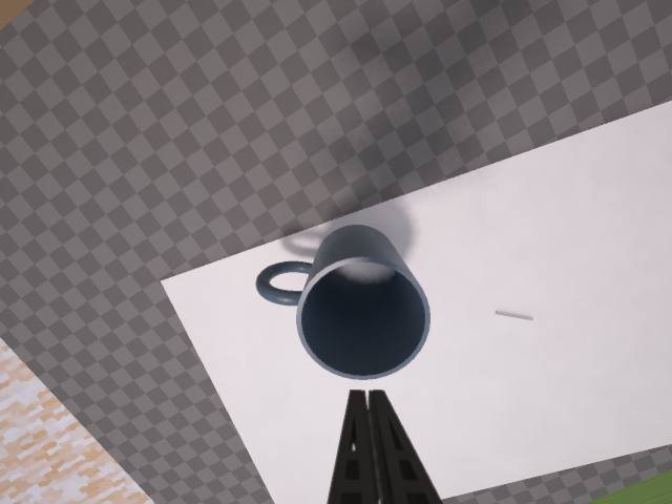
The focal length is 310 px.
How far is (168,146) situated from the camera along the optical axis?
275mm

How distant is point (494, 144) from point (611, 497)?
2.230 ft

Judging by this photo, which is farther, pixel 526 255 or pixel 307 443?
pixel 307 443

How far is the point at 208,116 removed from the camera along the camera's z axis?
26.8 centimetres

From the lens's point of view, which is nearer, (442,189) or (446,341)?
(442,189)

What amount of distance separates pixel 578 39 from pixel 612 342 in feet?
0.90

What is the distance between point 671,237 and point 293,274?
13.51 inches

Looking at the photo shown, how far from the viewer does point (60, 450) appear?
127.6cm

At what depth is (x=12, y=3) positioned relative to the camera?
0.31 metres

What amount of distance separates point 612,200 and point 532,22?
163 mm

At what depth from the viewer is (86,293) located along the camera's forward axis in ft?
1.02

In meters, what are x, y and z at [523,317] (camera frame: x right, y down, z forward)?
(0.179, 0.063, 0.298)

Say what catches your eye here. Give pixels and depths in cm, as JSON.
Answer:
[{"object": "mug", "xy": [355, 305], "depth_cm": 29.5}]

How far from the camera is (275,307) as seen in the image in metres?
0.31

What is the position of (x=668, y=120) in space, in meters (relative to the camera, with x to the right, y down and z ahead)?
(0.273, -0.108, 0.256)

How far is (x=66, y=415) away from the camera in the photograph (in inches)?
48.49

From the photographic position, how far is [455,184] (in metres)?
0.27

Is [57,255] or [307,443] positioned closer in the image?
[57,255]
